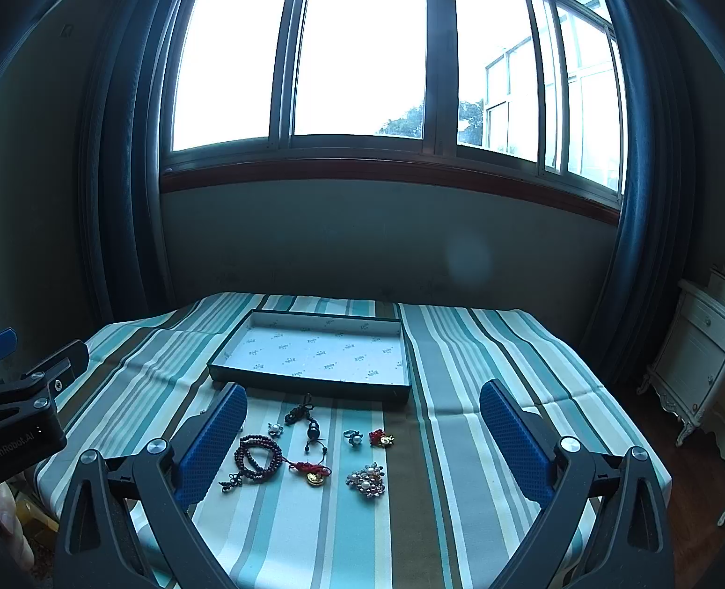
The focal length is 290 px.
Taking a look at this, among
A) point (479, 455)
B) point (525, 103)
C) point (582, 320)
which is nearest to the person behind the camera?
point (479, 455)

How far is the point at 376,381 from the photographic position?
46.1 cm

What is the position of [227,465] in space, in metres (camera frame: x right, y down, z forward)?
(-0.170, 0.212, 0.281)

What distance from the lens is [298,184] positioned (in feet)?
2.903

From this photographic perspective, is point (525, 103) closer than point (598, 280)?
Yes

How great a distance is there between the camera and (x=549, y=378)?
0.456 m

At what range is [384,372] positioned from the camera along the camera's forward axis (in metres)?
0.482

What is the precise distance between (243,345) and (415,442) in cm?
37.4

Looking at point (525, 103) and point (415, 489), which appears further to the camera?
point (525, 103)

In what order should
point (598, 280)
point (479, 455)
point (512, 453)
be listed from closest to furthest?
point (512, 453)
point (479, 455)
point (598, 280)

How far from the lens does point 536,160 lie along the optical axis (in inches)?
36.15

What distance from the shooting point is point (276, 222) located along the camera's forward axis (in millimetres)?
934

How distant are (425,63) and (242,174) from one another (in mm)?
812

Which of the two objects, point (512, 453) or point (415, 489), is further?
point (415, 489)

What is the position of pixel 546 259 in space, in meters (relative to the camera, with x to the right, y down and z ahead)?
(0.739, -0.146, 0.975)

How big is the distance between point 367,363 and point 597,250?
1179 mm

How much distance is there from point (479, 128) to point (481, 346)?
2.929 feet

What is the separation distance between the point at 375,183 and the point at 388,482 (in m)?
0.837

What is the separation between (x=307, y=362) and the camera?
19.56 inches

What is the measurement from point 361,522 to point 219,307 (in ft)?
2.152

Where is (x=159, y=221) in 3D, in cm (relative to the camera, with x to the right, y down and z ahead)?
(-77.7, -29.0, 87.2)

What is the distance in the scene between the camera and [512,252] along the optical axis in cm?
96.9

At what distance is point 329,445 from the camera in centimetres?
33.3
